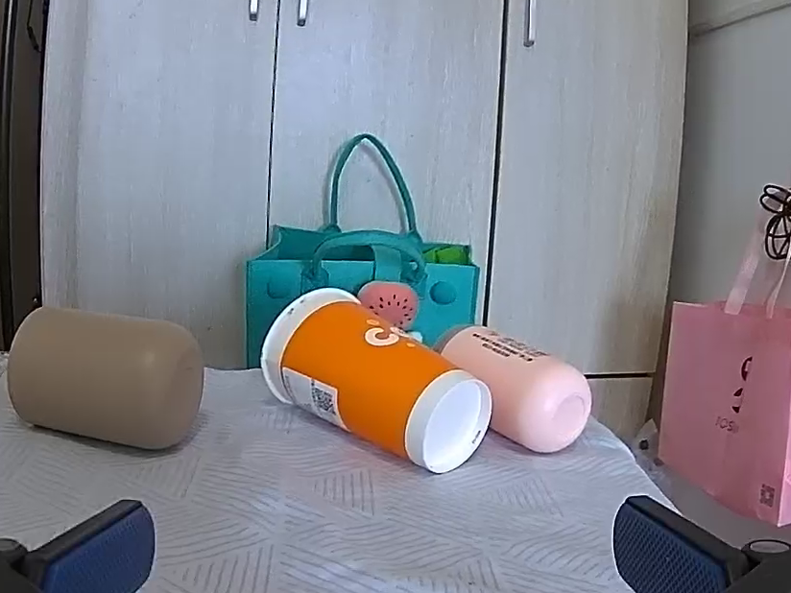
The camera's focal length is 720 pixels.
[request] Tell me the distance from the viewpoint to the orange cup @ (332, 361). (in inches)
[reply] Estimated at 17.0 inches.
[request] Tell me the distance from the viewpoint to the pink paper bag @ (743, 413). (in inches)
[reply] Estimated at 34.0 inches.
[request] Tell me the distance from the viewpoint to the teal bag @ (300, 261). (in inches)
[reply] Estimated at 37.8 inches.
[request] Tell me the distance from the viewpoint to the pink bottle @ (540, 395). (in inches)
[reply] Estimated at 16.8 inches.
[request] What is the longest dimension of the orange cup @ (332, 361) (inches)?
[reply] 6.0 inches.
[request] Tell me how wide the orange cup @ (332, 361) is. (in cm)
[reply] I'd say 6.9 centimeters.
